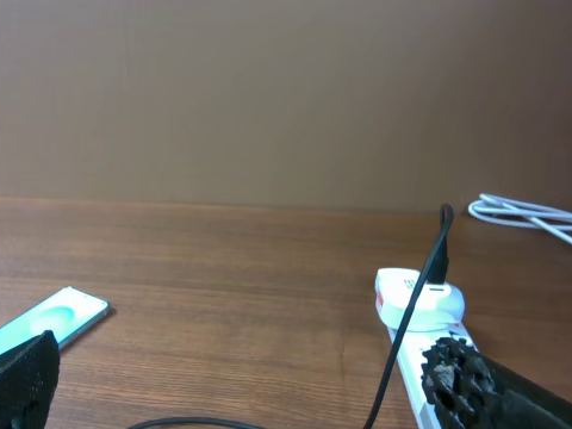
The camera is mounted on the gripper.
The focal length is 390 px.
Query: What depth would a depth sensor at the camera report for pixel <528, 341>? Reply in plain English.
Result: The depth is 37.9 centimeters.
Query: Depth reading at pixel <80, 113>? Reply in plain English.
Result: Pixel <80, 113> sits about 56.1 centimeters away.
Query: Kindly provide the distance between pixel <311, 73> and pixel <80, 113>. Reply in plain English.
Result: They're about 35.3 centimeters apart.
